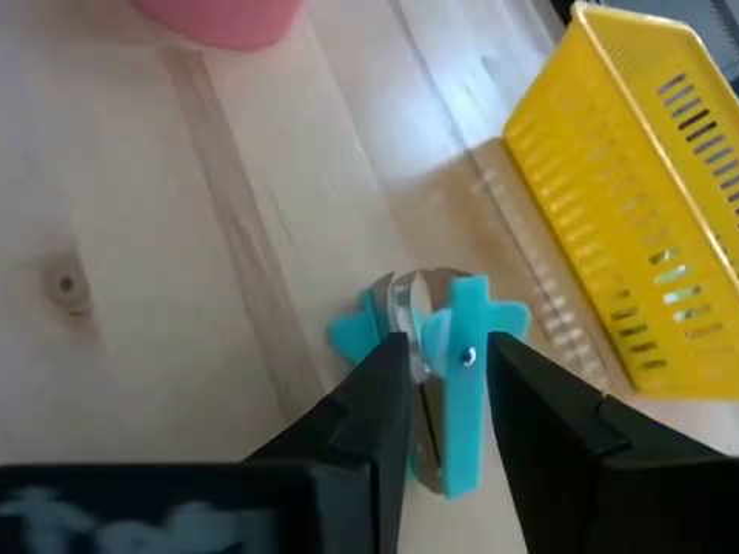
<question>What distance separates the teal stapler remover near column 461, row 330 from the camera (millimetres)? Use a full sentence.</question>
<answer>The teal stapler remover near column 461, row 330 lies at roughly 108 mm from the camera.</answer>
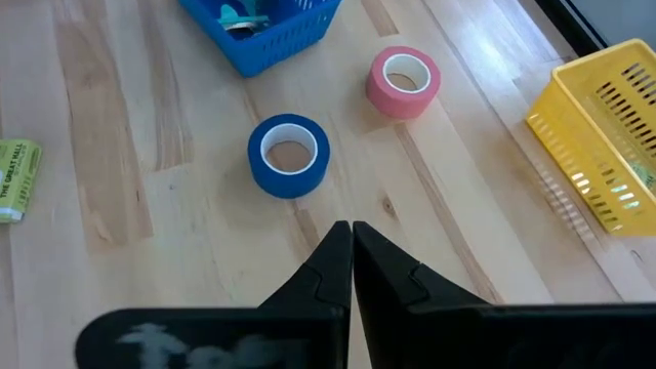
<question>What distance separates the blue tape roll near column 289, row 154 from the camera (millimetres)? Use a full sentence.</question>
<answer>The blue tape roll near column 289, row 154 lies at roughly 271 mm from the camera.</answer>
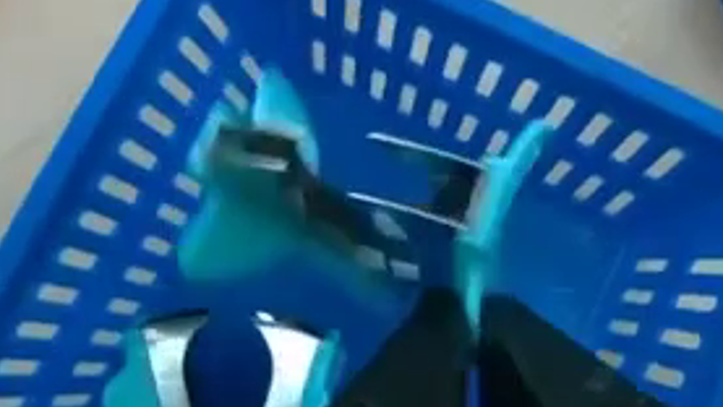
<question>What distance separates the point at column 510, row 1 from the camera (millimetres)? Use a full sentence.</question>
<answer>The point at column 510, row 1 lies at roughly 234 mm from the camera.</answer>
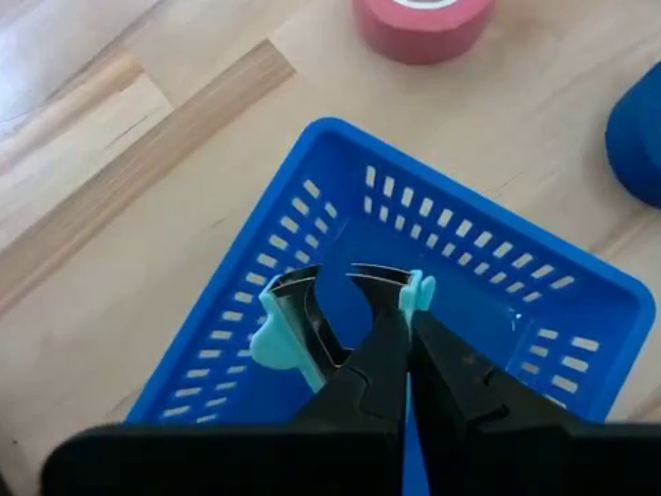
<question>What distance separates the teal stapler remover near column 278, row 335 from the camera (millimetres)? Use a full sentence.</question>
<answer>The teal stapler remover near column 278, row 335 lies at roughly 143 mm from the camera.</answer>
